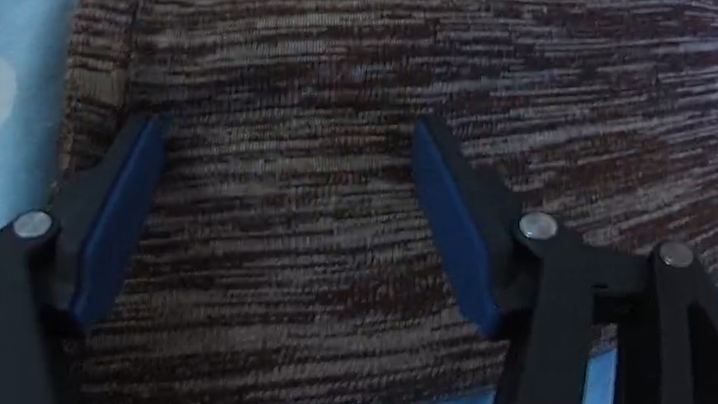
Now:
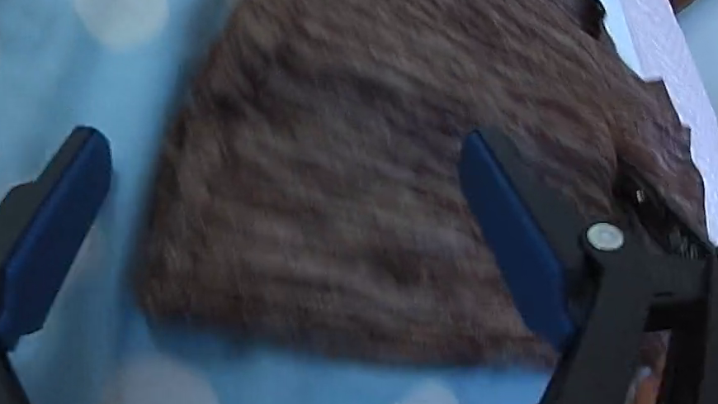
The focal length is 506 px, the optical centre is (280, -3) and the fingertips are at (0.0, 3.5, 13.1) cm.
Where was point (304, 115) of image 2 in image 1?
[186, 148]
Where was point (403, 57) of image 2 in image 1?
[311, 8]
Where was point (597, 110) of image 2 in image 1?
out of view
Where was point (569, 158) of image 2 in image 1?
[620, 25]
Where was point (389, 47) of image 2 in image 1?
[286, 4]
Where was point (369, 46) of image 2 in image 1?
[253, 19]
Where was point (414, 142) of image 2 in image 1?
[365, 114]
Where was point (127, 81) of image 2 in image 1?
out of view
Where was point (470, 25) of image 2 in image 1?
out of view
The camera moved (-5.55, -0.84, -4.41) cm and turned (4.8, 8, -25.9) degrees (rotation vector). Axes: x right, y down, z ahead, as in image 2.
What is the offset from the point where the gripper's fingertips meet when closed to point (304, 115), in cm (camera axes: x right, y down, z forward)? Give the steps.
Same point in image 1: (186, 148)
Lens distortion: small
Corrected for the turn = (186, 148) rotated by (-4.8, -8, 25.9) degrees = (38, 125)
Shift in x = 38 − 304 = -266 px
Pixels from centre = 38 − 280 = -242 px
Depth = (focal length × move right − pixels from centre × move ahead) ÷ shift = (506 × (-5.55) − (-242) × (-4.41)) ÷ (-266) = (-2808.3 − 1067.22) ÷ (-266) = -3875.52 ÷ (-266) = 14.6 cm
Right of the camera = (x − centre x) × depth ÷ focal length = (304 − 280) × 14.6 ÷ 506 = 0.7 cm
Down from the camera = (y − centre y) × depth ÷ focal length = (115 − (-3)) × 14.6 ÷ 506 = 3.4 cm
From the fingertips = (right, down, depth) − fingertips = (0.7, 3.4, 14.6) − (0.0, 3.5, 13.1) = (0.7, -0.1, 1.5) cm
Would the fingertips close on that exact spot? maybe
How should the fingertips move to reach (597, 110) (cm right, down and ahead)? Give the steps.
Same point in image 1: out of view, so can't triangulate
Depth by eye ≈ 24.4 cm
Right of the camera ≈ 18.2 cm
Down from the camera ≈ 6.4 cm
From the fingertips = (right, down, depth) − fingertips = (18.2, 6.4, 24.4) − (0.0, 3.5, 13.1) = (18.2, 2.9, 11.3) cm
Would the fingertips close on that exact spot? no
